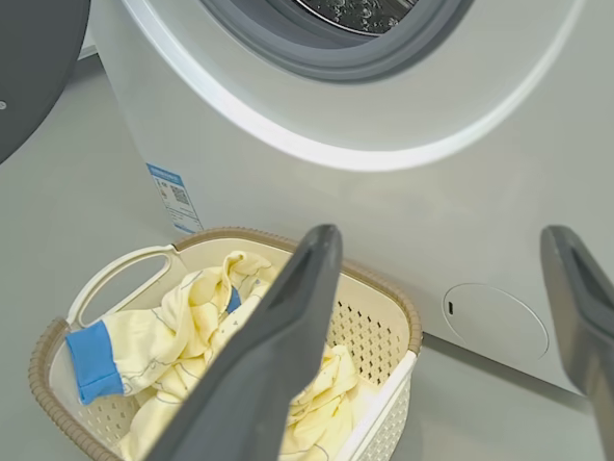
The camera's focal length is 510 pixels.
Q1. Depth to the surface at (496, 384), please. Give it in inches. Round it. Tell me briefly.
A1. It's 20 inches away.

Q2. Which of the surface at (540, 354) and the surface at (201, 57) is at the greater distance from the camera? Tell me briefly.
A2. The surface at (201, 57).

Q3. How far into the scene is the surface at (349, 129), counting from the camera? Give it in inches. Round it. Tell me briefly.
A3. The depth is 18 inches.

Q4. Can you measure the surface at (540, 354) to the surface at (496, 384)? Give it in inches. Round it. Tell me briefly.
A4. About 3 inches.

Q5. Please tell me the depth of the surface at (265, 382) as seen from the camera. Give it in inches. Round it. Tell me briefly.
A5. I'd estimate 3 inches.

Q6. distance from camera to the surface at (464, 213)? Give it in inches. Round it. Tell me briefly.
A6. The surface at (464, 213) sits about 16 inches away.

